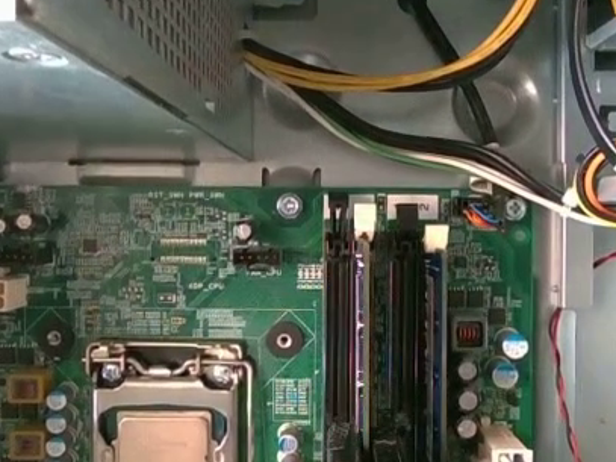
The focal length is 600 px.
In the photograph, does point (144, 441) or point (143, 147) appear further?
point (144, 441)

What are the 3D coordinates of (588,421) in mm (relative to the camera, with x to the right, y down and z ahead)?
(96, 65, 203)

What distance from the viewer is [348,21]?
0.202 meters

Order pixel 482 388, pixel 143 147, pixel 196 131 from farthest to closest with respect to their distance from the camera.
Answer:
pixel 482 388
pixel 143 147
pixel 196 131

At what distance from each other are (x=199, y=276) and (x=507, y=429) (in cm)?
10.7

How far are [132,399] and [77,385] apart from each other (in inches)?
0.76

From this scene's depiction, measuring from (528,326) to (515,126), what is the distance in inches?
2.63

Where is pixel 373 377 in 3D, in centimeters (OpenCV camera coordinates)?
(2.0, 4.5, 18.6)

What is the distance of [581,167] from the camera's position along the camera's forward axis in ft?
0.543

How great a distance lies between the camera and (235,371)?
0.193 m

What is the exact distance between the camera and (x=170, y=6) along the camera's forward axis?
10.2 cm

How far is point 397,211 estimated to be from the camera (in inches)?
7.13

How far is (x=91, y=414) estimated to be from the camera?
194mm

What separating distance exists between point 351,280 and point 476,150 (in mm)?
57

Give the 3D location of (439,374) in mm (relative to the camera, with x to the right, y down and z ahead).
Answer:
(38, 42, 174)

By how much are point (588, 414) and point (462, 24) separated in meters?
0.140

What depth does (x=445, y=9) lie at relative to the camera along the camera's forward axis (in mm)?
200

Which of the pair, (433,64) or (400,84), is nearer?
(400,84)

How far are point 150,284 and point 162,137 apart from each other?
71mm

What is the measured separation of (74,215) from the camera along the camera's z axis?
0.648 feet

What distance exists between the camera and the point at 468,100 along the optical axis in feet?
0.653

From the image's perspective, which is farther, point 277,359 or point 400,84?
point 277,359

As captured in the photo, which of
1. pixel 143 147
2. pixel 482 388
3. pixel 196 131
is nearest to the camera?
pixel 196 131
